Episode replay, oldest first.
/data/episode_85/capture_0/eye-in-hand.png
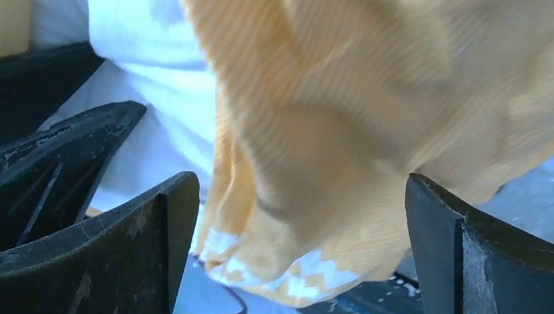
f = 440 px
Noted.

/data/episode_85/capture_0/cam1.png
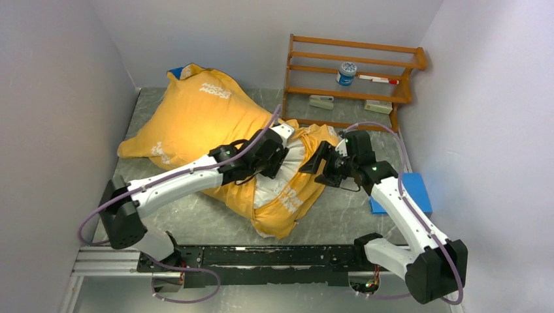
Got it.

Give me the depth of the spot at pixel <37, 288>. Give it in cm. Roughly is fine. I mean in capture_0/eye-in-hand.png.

7 centimetres

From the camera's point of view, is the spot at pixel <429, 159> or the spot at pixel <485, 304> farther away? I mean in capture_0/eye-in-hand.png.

the spot at pixel <429, 159>

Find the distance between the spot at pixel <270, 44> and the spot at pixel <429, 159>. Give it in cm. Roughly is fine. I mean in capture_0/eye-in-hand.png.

8 centimetres

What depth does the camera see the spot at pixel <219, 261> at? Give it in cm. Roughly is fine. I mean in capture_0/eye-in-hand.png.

21 centimetres

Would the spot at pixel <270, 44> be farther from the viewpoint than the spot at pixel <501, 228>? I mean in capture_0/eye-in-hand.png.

yep

